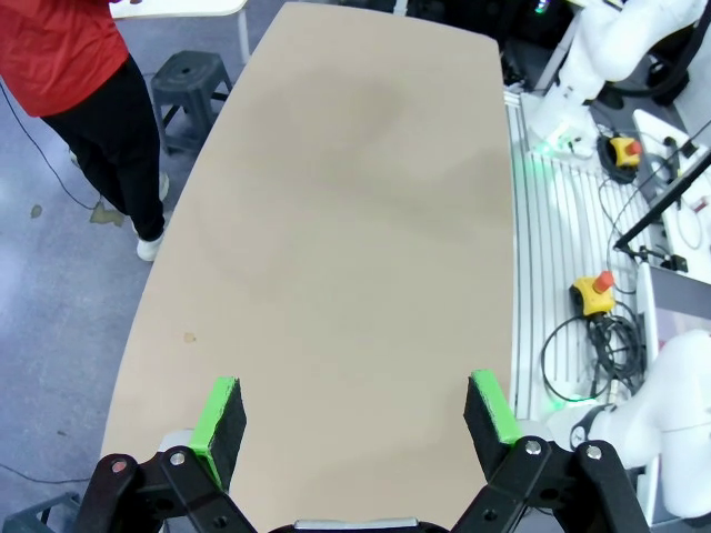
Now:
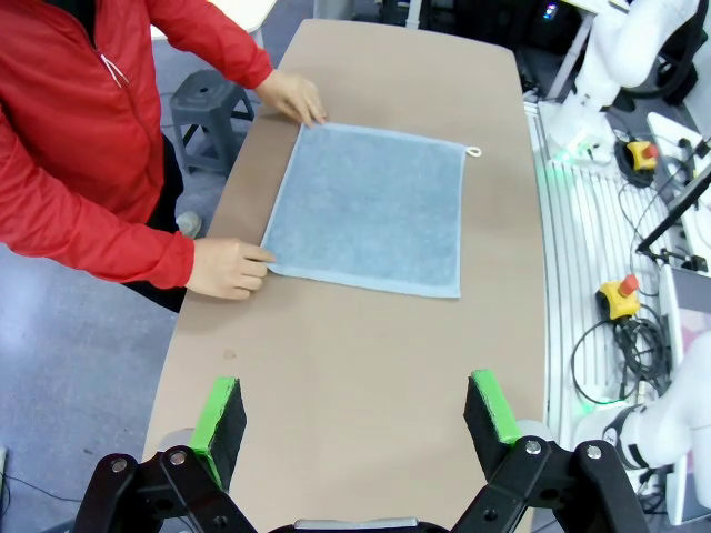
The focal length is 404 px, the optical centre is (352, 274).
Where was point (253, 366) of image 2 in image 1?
[213, 350]
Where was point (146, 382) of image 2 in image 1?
[119, 364]
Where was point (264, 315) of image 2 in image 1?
[226, 299]
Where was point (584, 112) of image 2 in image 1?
[567, 105]
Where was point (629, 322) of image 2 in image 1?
[603, 319]
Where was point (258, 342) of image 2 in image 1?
[218, 326]
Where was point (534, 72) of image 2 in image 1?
[522, 65]
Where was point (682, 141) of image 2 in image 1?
[668, 140]
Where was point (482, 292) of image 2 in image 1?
[449, 282]
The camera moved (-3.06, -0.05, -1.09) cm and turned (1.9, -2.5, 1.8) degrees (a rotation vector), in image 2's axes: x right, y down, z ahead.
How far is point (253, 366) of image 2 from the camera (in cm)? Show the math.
In image 1: (213, 350)
Lens distortion: too large to triangulate
Depth by eye ~ 58.5 cm
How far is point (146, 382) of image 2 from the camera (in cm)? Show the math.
In image 1: (119, 364)
Lens distortion: too large to triangulate
Depth by eye ~ 141.5 cm
